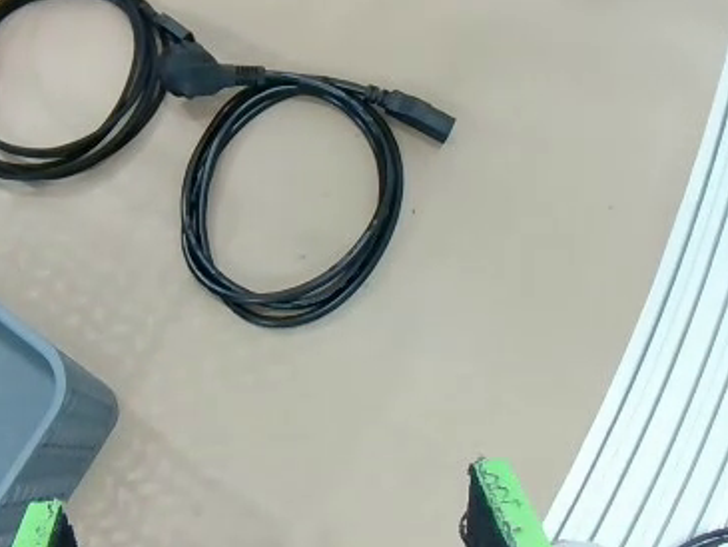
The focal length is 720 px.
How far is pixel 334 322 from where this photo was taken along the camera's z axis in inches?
17.11

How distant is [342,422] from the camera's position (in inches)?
16.57

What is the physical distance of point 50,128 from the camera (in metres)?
0.46

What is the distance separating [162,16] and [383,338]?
10.44 inches

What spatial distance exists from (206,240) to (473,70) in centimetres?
21.6

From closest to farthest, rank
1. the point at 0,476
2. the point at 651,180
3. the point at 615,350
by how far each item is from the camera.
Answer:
the point at 0,476
the point at 615,350
the point at 651,180

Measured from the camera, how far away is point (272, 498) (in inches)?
16.03

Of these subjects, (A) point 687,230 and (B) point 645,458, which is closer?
(B) point 645,458

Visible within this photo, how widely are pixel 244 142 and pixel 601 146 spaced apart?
242 millimetres

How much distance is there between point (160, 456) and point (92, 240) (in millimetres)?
144

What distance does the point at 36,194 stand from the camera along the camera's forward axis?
443 mm

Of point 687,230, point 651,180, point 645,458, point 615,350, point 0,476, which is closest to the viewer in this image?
point 0,476

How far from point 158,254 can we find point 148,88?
0.12 meters

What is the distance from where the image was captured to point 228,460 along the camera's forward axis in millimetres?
411

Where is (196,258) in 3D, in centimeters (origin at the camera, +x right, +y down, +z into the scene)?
(-10.1, -0.9, 42.8)

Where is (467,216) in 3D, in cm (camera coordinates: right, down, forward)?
(6.7, -3.6, 45.6)

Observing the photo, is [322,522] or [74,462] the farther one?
[322,522]

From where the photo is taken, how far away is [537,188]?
464mm

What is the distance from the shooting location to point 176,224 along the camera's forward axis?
0.44 m

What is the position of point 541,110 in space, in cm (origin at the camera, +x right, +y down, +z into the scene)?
(12.4, -11.0, 47.8)

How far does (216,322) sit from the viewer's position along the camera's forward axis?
0.43 m

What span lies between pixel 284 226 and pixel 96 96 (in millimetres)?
163

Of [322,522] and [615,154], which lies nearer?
[322,522]
